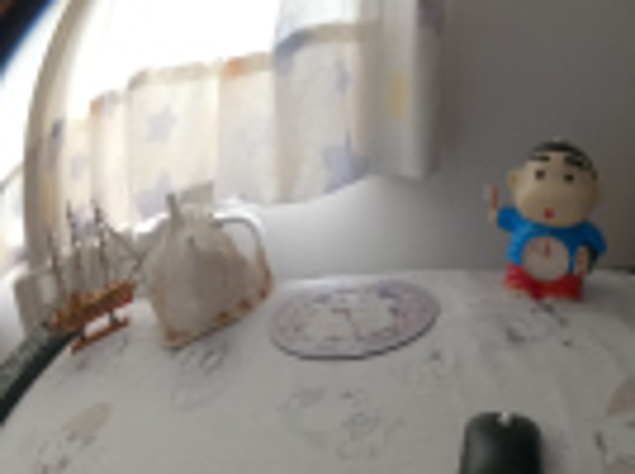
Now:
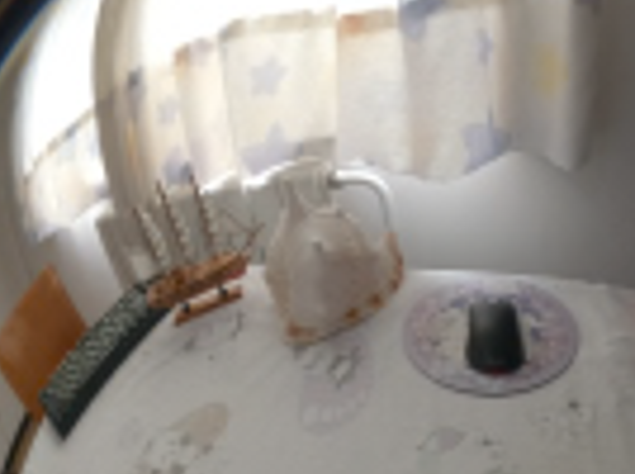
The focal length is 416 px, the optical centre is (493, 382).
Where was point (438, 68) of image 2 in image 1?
[301, 97]
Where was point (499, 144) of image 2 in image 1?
[358, 169]
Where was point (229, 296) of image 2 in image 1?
[119, 323]
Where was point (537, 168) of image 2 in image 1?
[395, 190]
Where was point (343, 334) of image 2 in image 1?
[215, 333]
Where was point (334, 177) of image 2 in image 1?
[213, 218]
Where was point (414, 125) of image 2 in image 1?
[280, 154]
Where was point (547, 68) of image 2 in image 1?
[396, 90]
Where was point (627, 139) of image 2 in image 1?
[475, 150]
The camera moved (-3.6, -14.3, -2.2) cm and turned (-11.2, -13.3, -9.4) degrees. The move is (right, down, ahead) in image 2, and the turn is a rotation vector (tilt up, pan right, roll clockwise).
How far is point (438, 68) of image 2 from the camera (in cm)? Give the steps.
Match in image 1: (301, 97)
Lens distortion: too large to triangulate
Estimated depth: about 46.9 cm
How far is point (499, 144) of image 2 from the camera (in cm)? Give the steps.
Match in image 1: (358, 169)
Lens distortion: too large to triangulate
Estimated depth: about 64.3 cm
